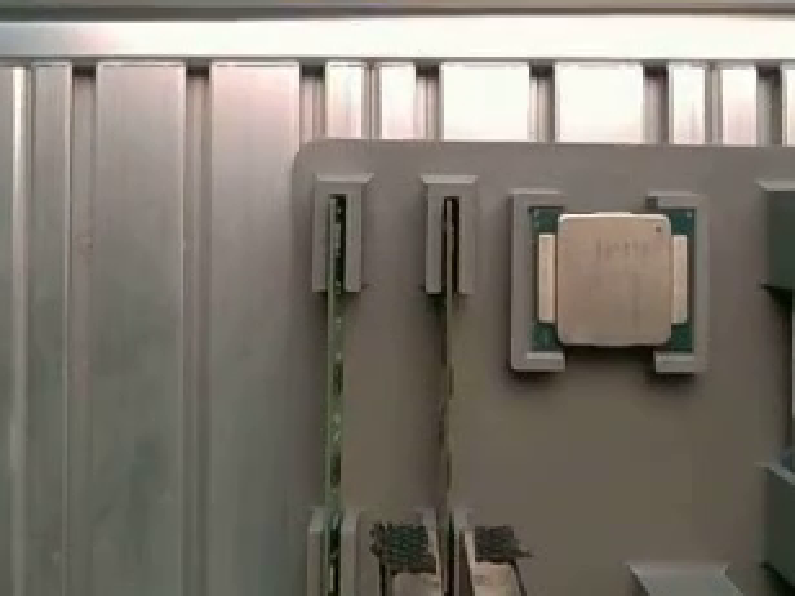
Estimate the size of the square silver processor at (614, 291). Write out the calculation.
Real span ≈ 4.3 cm
Edge pixels: (614, 212), (614, 347)
Span in the image = 347 − 212 = 135 px
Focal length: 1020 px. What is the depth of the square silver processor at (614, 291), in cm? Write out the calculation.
Distance = focal length × real span ÷ span in the image = 1020 × 4.3 ÷ 135 = 32.5 cm
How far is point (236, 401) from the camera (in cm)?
34.7
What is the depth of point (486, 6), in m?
0.36
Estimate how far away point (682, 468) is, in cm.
34.2
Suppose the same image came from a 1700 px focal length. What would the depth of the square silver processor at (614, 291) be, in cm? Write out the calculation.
Distance = focal length × real span ÷ span in the image = 1700 × 4.3 ÷ 135 = 54.1 cm
